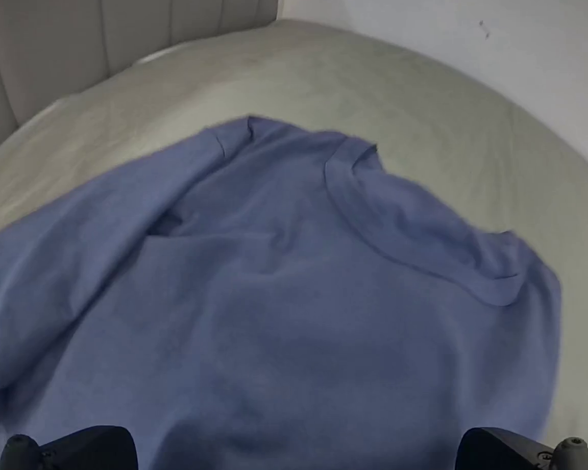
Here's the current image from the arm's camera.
Is point (311, 153) or is point (351, 268) the farther one from the camera?
A: point (351, 268)
B: point (311, 153)

B

If I drew a straight line from point (199, 221) to point (351, 268), how long would it be?
A: 0.389 m
B: 0.196 m
C: 0.098 m
D: 0.050 m

C

distance point (271, 75) and point (311, 153)
A: 0.117 m
B: 0.359 m
C: 0.629 m
D: 0.205 m

D

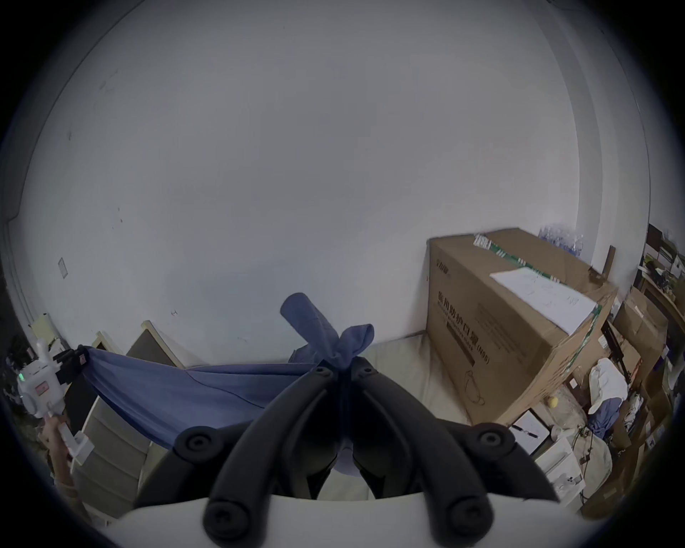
If I drew a straight line from point (396, 290) to point (180, 299), how long would it be?
A: 1.005 m
B: 0.596 m

A

distance point (405, 104) and point (399, 284)
A: 0.155 m
B: 0.329 m
C: 0.698 m

C

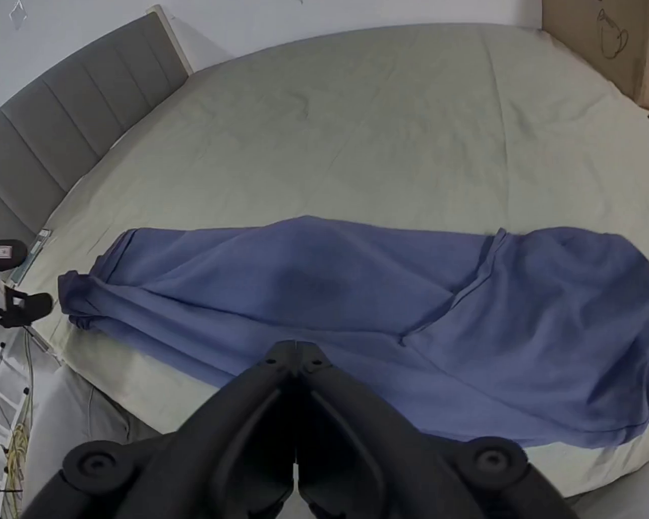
If I drew a straight line from point (281, 319) to point (256, 68), how long would it be?
A: 0.830 m
B: 0.422 m
C: 3.210 m
D: 1.632 m

A

distance point (292, 356) and point (433, 65)
A: 0.312 m
B: 1.289 m
C: 0.634 m

C

